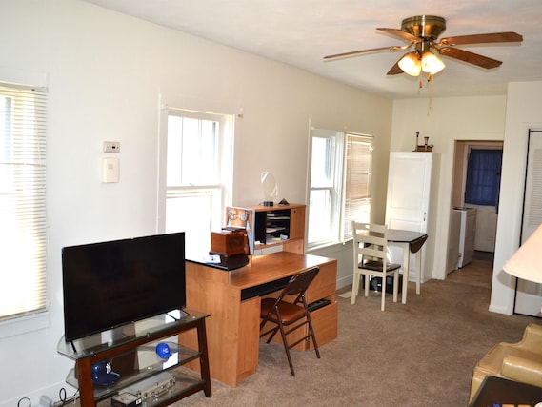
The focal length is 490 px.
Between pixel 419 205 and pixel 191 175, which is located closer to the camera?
pixel 191 175

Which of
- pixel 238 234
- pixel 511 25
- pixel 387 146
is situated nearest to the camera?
pixel 511 25

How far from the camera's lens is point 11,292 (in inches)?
109

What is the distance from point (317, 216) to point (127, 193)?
110 inches

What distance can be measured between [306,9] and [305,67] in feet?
6.29

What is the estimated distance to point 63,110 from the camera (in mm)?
2959

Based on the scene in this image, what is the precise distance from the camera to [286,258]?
4419 mm

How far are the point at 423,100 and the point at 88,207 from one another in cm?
521

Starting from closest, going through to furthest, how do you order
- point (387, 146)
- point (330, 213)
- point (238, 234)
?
point (238, 234) → point (330, 213) → point (387, 146)

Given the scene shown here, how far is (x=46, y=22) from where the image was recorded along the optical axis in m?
2.83

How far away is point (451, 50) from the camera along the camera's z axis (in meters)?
2.89

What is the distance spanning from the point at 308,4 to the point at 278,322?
2.19 m

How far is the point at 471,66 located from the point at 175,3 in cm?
285

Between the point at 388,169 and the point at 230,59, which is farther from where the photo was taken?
the point at 388,169

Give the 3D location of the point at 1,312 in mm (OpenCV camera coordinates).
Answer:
(-1513, 610, 2742)

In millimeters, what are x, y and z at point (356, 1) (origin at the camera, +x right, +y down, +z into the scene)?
(486, -1147, 2823)

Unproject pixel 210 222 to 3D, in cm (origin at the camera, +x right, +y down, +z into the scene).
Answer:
(-52, 16, 417)

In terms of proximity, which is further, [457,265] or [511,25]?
[457,265]

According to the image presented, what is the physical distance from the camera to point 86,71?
121 inches

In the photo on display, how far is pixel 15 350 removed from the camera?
2.84m

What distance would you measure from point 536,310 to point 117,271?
4.52 meters

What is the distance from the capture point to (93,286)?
272cm

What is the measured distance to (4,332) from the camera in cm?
277
